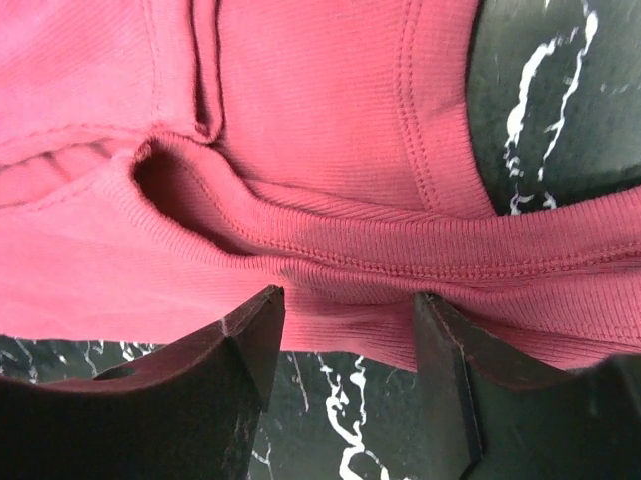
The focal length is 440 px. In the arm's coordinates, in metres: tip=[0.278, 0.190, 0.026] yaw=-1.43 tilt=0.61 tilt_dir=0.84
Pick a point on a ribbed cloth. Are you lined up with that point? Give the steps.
Ribbed cloth: at (203, 154)
Spot straight below the gripper: (345, 295)
Offset right in the image ≈ -0.059 m
Offset up in the image ≈ 0.043 m
Image right, in the arm's axes = (cos(yaw), sin(yaw)) = (cos(-1.43), sin(-1.43)) = (0.140, -0.990)
Image up, in the arm's axes = (-sin(yaw), cos(yaw)) = (0.990, 0.140)
Move = offset right × image right + offset up × image up = -0.059 × (0.140, -0.990) + 0.043 × (0.990, 0.140) = (0.034, 0.064) m
New position = tip + move = (0.278, 0.190) + (0.034, 0.064) = (0.312, 0.254) m
Distance to move = √(0.034² + 0.064²) = 0.072 m
Lined up (within 0.02 m)? 0.072 ≥ 0.02, so no
